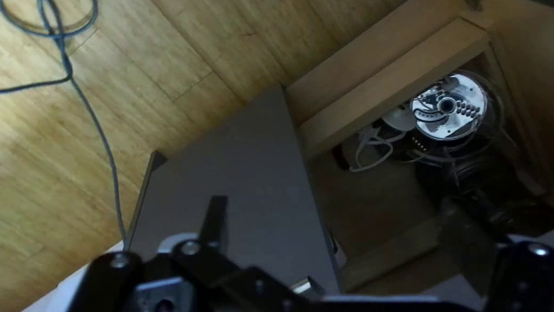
Please tell me the depth of the metal disc located at (448, 106) as seen from the camera.
(A) 84.8 centimeters (B) 171.3 centimeters
A
What depth does the camera see the open cabinet located at (373, 208) at?
(A) 57.0 centimeters (B) 179.1 centimeters (C) 101.0 centimeters (D) 317.4 centimeters
C
Need depth of pixel (401, 117) from the camera.
(A) 46.9 centimeters (B) 85.3 centimeters
B
How much distance separates the camera from pixel (147, 27)?
(A) 154.3 centimeters (B) 88.6 centimeters
B
From the camera, how far is pixel (218, 237)?
(A) 51.4 centimeters (B) 25.4 centimeters (C) 6.2 centimeters (D) 12.5 centimeters
D
Depth of pixel (23, 283) from the viewer?
(A) 207.9 centimeters (B) 78.4 centimeters (C) 127.7 centimeters
C
How far back from the lens is pixel (92, 202)?
(A) 113.0 centimeters (B) 363.1 centimeters (C) 202.6 centimeters
A
please estimate depth for pixel (387, 107)
(A) 28.8 centimeters (B) 81.8 centimeters (C) 48.5 centimeters (D) 137.7 centimeters
B
